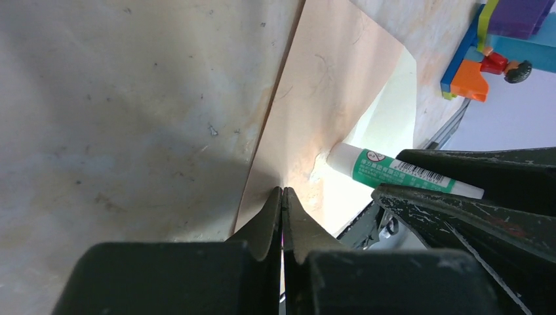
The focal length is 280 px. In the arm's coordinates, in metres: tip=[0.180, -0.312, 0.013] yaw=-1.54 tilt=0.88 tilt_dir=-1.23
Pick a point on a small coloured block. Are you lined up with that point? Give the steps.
Small coloured block: at (478, 65)
Where the gripper would land if lowered straight down: (277, 191)
Offset right in the image ~ 0.299 m
Offset up in the image ~ 0.003 m
Image right, in the arm's axes = (cos(yaw), sin(yaw)) = (cos(-1.54), sin(-1.54)) = (0.031, -1.000)
Image up, in the arm's axes = (-sin(yaw), cos(yaw)) = (1.000, 0.031)
Move = offset right * image right + offset up * image up = 0.299 * (0.031, -1.000) + 0.003 * (1.000, 0.031) = (0.012, -0.299) m
Target = tip + move = (0.180, -0.312) + (0.012, -0.299) = (0.192, -0.611) m
Length of the move = sqrt(0.012**2 + (-0.299)**2) = 0.299 m
Lined up (within 0.02 m)? 0.299 >= 0.02, so no
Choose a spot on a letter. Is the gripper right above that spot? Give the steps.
Letter: at (393, 111)
Where the gripper would land if lowered straight down: (277, 191)
Offset right in the image ~ 0.143 m
Offset up in the image ~ -0.005 m, ignoring height (the point only appears above the landing spot because of the viewpoint)
Image right, in the arm's axes = (cos(yaw), sin(yaw)) = (cos(-1.54), sin(-1.54)) = (0.031, -1.000)
Image up, in the arm's axes = (-sin(yaw), cos(yaw)) = (1.000, 0.031)
Move = offset right * image right + offset up * image up = 0.143 * (0.031, -1.000) + (-0.005) * (1.000, 0.031) = (-0.001, -0.143) m
Target = tip + move = (0.180, -0.312) + (-0.001, -0.143) = (0.179, -0.455) m
Length of the move = sqrt((-0.001)**2 + (-0.143)**2) = 0.143 m
Lined up (within 0.02 m)? 0.143 >= 0.02, so no
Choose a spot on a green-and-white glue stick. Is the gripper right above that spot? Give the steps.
Green-and-white glue stick: at (393, 172)
Where the gripper would land if lowered straight down: (277, 191)
Offset right in the image ~ 0.038 m
Offset up in the image ~ 0.014 m
Image right, in the arm's axes = (cos(yaw), sin(yaw)) = (cos(-1.54), sin(-1.54)) = (0.031, -1.000)
Image up, in the arm's axes = (-sin(yaw), cos(yaw)) = (1.000, 0.031)
Move = offset right * image right + offset up * image up = 0.038 * (0.031, -1.000) + 0.014 * (1.000, 0.031) = (0.015, -0.038) m
Target = tip + move = (0.180, -0.312) + (0.015, -0.038) = (0.195, -0.350) m
Length of the move = sqrt(0.015**2 + (-0.038)**2) = 0.041 m
Lined up (within 0.02 m)? 0.041 >= 0.02, so no
